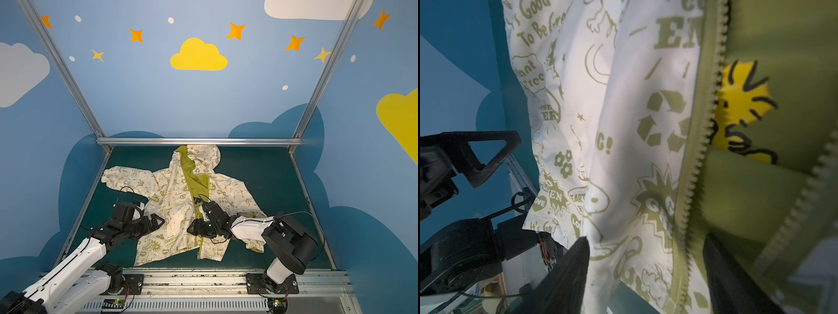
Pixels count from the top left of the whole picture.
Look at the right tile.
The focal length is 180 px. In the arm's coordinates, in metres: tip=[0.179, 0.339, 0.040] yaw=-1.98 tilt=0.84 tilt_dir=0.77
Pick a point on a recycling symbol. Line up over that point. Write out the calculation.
Recycling symbol: pixel (664, 119)
Where the gripper would land: (663, 226)
Gap right in the image ≈ 0.008 m
Gap up in the image ≈ 0.062 m
Image right, in the arm's axes = (cos(yaw), sin(yaw)) = (cos(-1.98), sin(-1.98)) = (-0.398, -0.917)
Image up, in the arm's axes = (-sin(yaw), cos(yaw)) = (0.917, -0.398)
Move = gap right × image right + gap up × image up = 0.008 × (-0.398, -0.917) + 0.062 × (0.917, -0.398) = (0.054, -0.032) m
New position = tip + move = (0.179, 0.339) + (0.054, -0.032) = (0.233, 0.307) m
Distance to move = √(0.054² + (-0.032)²) = 0.063 m
Already lined up (within 0.02 m)? 0.063 ≥ 0.02, so no
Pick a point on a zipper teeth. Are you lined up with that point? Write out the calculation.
Zipper teeth: pixel (697, 173)
Where the gripper would land: (663, 226)
Gap right in the image ≈ 0.021 m
Gap up in the image ≈ 0.037 m
Image right, in the arm's axes = (cos(yaw), sin(yaw)) = (cos(-1.98), sin(-1.98)) = (-0.398, -0.917)
Image up, in the arm's axes = (-sin(yaw), cos(yaw)) = (0.917, -0.398)
Move = gap right × image right + gap up × image up = 0.021 × (-0.398, -0.917) + 0.037 × (0.917, -0.398) = (0.026, -0.034) m
New position = tip + move = (0.179, 0.339) + (0.026, -0.034) = (0.205, 0.305) m
Distance to move = √(0.026² + (-0.034)²) = 0.043 m
Lined up (within 0.02 m)? 0.043 ≥ 0.02, so no
